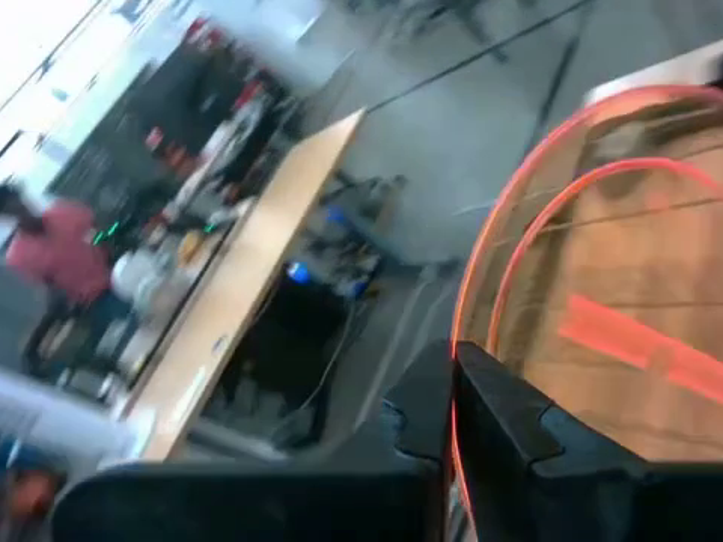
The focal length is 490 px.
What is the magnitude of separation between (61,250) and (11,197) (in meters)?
0.343

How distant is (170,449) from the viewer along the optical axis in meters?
1.646

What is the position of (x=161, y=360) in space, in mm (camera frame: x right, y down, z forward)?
(-891, 405, 2281)

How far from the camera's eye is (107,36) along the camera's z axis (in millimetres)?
2999

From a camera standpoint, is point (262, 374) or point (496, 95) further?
point (496, 95)

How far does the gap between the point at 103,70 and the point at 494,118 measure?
7.489 ft

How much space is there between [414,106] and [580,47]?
1430mm

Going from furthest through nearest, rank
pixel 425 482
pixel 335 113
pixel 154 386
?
1. pixel 335 113
2. pixel 154 386
3. pixel 425 482

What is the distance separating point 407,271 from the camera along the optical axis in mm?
2635

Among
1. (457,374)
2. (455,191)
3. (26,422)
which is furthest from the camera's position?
(455,191)

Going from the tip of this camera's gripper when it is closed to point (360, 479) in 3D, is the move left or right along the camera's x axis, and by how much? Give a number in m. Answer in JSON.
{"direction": "left", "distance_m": 0.021}

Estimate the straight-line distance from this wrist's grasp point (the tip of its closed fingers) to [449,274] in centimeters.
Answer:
226.8

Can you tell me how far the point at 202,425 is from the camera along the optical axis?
2237mm

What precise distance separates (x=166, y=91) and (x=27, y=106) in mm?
765

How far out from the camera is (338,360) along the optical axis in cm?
265.8

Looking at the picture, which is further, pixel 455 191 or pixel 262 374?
pixel 455 191

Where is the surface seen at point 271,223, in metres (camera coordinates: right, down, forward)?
(-0.383, -0.206, 2.170)

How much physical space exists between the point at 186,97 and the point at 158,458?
2043 mm

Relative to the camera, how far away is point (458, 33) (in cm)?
362.0

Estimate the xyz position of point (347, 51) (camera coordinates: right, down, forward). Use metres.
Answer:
(-0.095, -1.568, 3.522)

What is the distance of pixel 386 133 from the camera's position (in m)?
3.922

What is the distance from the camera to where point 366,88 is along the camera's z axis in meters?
3.607

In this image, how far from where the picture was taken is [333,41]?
3.479 m

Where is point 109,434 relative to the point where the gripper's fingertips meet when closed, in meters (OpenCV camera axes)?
(-0.923, 0.569, 1.724)

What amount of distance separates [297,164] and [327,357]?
102.2 centimetres

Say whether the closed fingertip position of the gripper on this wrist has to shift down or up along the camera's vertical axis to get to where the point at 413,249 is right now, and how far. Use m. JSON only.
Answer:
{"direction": "up", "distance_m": 0.143}

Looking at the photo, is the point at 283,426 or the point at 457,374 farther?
the point at 283,426
